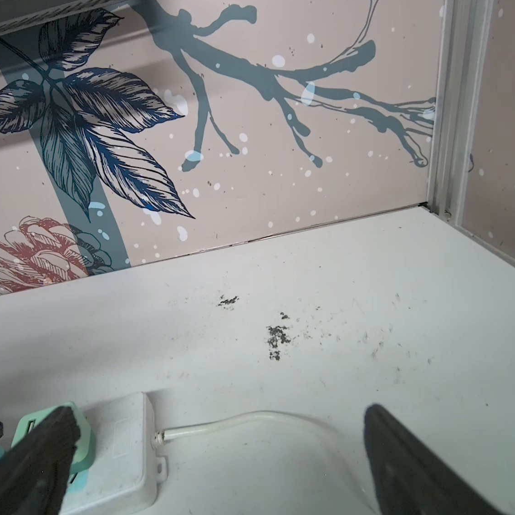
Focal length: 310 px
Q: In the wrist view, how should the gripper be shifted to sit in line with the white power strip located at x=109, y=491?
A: Left 0.075 meters; down 0.153 meters
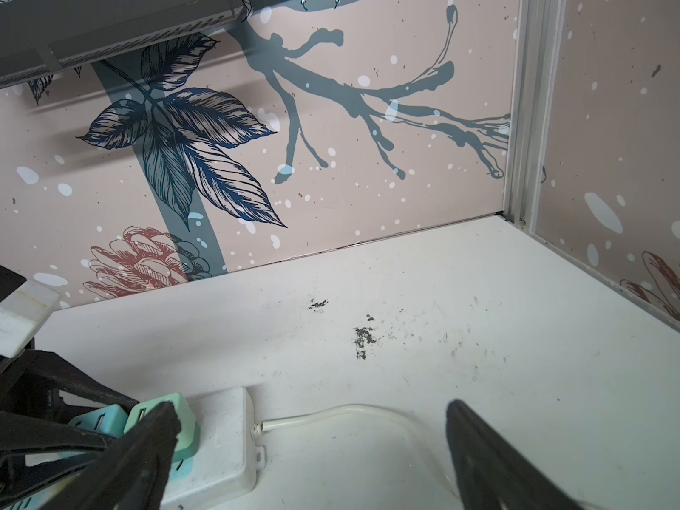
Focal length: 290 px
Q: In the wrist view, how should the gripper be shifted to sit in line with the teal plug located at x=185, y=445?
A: Left 0.097 meters; down 0.144 meters
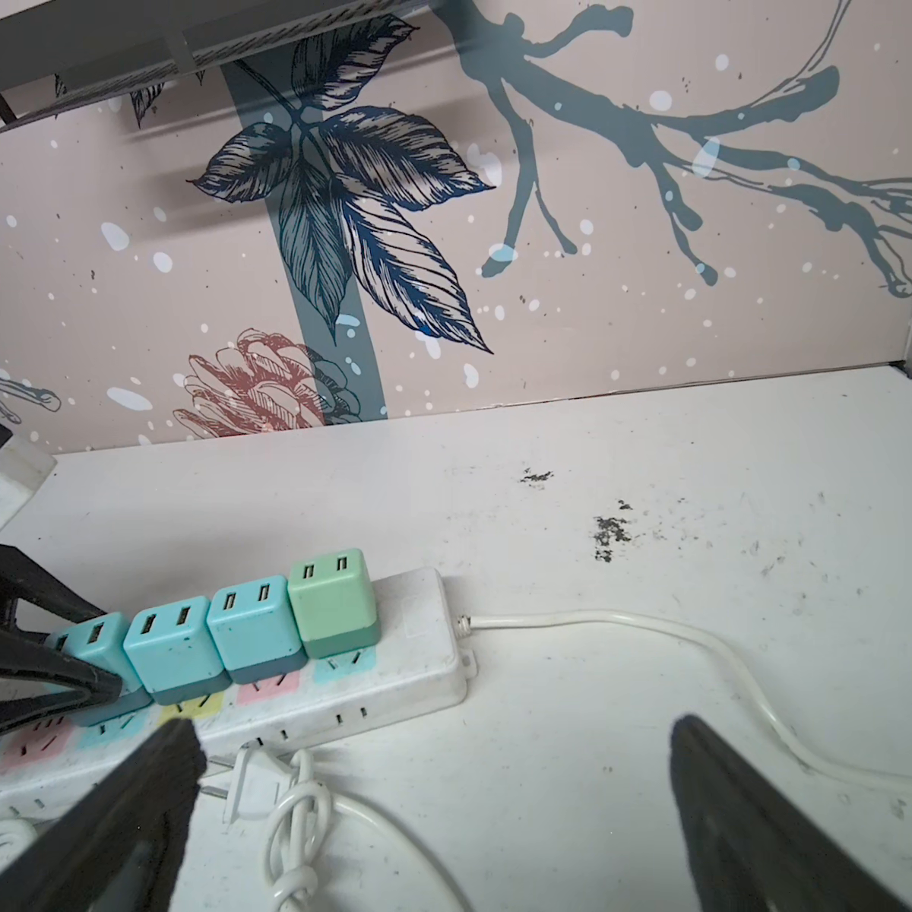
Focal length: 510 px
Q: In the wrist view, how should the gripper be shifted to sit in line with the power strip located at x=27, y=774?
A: Left 0.203 meters; down 0.167 meters
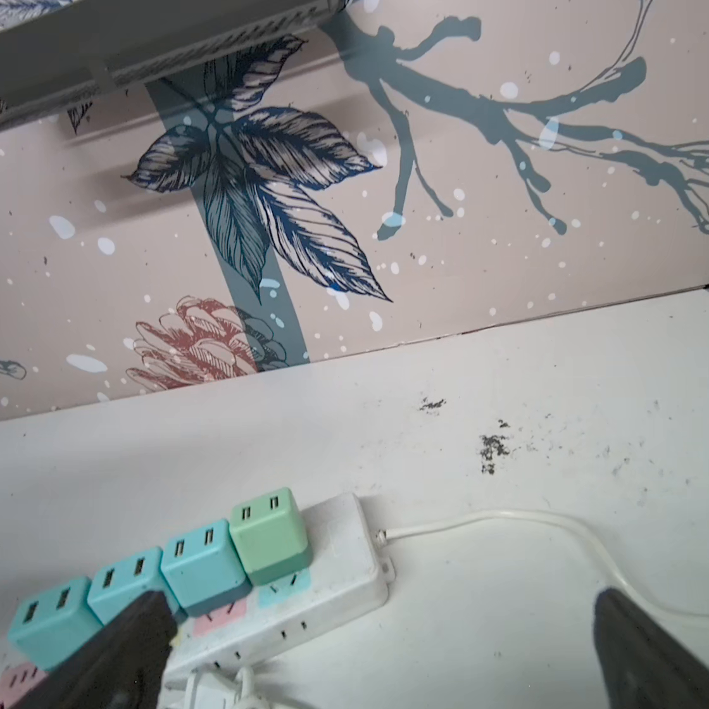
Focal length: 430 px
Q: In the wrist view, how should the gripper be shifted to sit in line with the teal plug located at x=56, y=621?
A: Left 0.183 meters; down 0.143 meters
